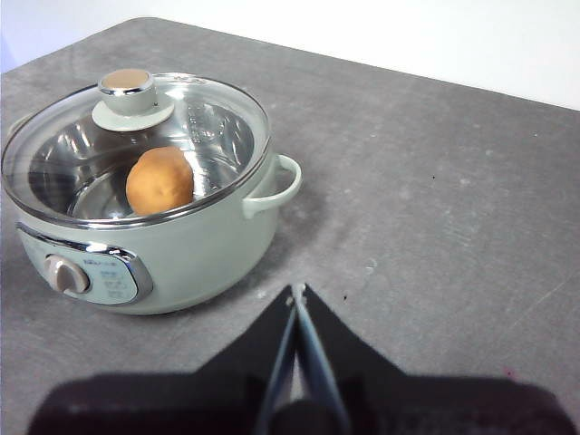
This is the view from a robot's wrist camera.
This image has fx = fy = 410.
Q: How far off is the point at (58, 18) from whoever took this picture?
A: 1.118 metres.
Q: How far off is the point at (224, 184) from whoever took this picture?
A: 0.460 metres.
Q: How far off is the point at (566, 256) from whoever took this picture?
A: 0.459 metres.
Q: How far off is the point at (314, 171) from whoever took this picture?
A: 0.568 metres.
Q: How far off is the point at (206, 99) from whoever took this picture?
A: 0.441 metres.
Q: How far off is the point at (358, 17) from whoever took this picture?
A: 0.772 metres.
